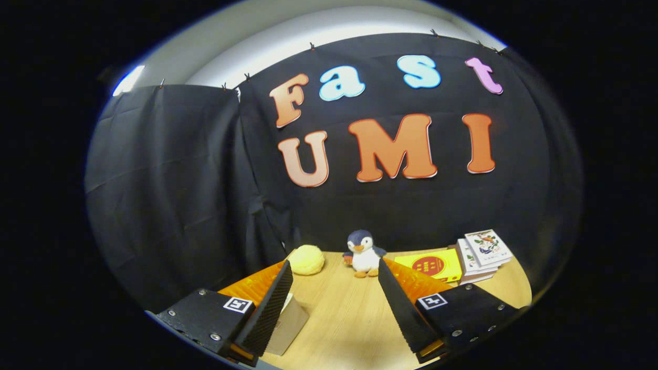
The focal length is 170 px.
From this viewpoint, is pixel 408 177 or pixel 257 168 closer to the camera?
pixel 408 177

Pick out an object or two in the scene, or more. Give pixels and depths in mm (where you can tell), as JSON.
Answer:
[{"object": "small penguin toy", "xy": [363, 254], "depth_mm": 590}, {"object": "flat yellow box", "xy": [432, 264], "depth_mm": 470}, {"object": "light wooden table", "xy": [343, 322]}, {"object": "yellow round plush", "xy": [306, 259], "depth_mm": 639}]

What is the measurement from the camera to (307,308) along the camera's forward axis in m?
0.441

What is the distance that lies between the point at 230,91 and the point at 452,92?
140.3 cm

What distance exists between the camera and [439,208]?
64.7 centimetres

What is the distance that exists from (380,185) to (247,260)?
1002 mm

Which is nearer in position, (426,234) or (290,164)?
(426,234)

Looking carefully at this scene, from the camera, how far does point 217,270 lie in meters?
0.726

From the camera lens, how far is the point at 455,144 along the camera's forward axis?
56.7 cm

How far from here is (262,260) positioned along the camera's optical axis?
1.026 meters

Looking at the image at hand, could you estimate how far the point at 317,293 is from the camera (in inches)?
20.33

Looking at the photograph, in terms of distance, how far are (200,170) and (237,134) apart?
1.307 ft

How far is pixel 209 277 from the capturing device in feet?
2.142

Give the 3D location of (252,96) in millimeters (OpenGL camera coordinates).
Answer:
(-549, 732, -990)

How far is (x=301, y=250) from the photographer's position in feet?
2.211

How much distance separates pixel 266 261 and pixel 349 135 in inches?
42.26

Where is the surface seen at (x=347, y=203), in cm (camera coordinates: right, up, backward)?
(9.1, -10.8, -84.9)

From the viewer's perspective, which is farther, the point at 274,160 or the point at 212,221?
the point at 274,160
